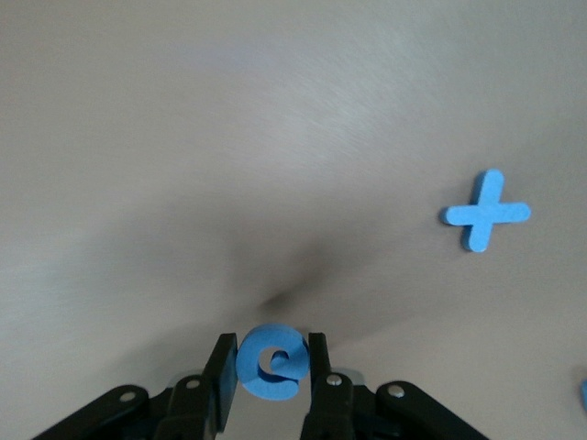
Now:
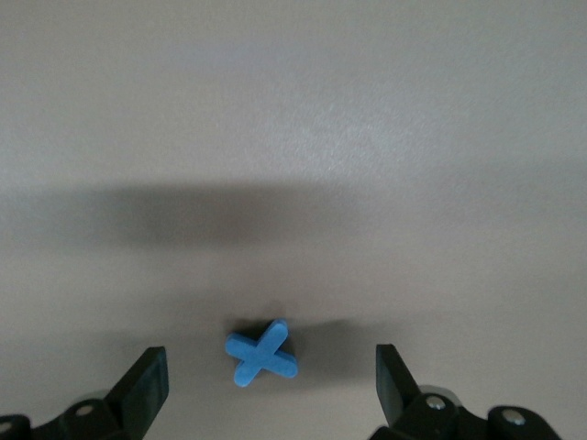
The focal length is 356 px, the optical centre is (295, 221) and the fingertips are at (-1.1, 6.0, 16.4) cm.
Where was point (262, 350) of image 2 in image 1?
[485, 205]
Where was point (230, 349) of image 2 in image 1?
[453, 218]
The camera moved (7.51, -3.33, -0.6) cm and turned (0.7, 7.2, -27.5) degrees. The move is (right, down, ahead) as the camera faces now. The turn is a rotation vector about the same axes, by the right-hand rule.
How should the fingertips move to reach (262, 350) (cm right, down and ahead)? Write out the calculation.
Same point in image 1: (485, 205)
Lens distortion: small
Without the rotation = (485, 205) rotated by (-0.7, -7.2, 27.5) degrees = (418, 284)
Disparity in x = 418 − 262 = 156 px
Pixels from centre = 418 − 295 = 123 px
Depth = (focal length × move right − pixels from centre × move ahead) ÷ disparity = (356 × 7.51 − 123 × (-0.6)) ÷ 156 = (2673.56 − (-73.8)) ÷ 156 = 2747.36 ÷ 156 = 17.6 cm
Right of the camera = (x − centre x) × depth ÷ focal length = (262 − 295) × 17.6 ÷ 356 = -1.6 cm
Down from the camera = (y − centre y) × depth ÷ focal length = (350 − 221) × 17.6 ÷ 356 = 6.4 cm
Offset = (right, down, depth) − fingertips = (-1.6, 6.4, 17.6) − (-1.1, 6.0, 16.4) = (-0.5, 0.4, 1.2) cm
Would closing now pinch that exact spot? maybe
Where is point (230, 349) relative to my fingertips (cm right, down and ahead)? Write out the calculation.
Same point in image 1: (453, 218)
Lens distortion: small
Without the rotation = (453, 218) rotated by (-0.7, -7.2, 27.5) degrees = (387, 282)
Disparity in x = 387 − 230 = 157 px
Pixels from centre = 387 − 295 = 92 px
Depth = (focal length × move right − pixels from centre × move ahead) ÷ disparity = (356 × 7.51 − 92 × (-0.6)) ÷ 157 = (2673.56 − (-55.2)) ÷ 157 = 2728.76 ÷ 157 = 17.4 cm
Right of the camera = (x − centre x) × depth ÷ focal length = (230 − 295) × 17.4 ÷ 356 = -3.2 cm
Down from the camera = (y − centre y) × depth ÷ focal length = (349 − 221) × 17.4 ÷ 356 = 6.3 cm
Offset = (right, down, depth) − fingertips = (-3.2, 6.3, 17.4) − (-1.1, 6.0, 16.4) = (-2.1, 0.3, 1.0) cm
Would closing now pinch that exact spot? maybe
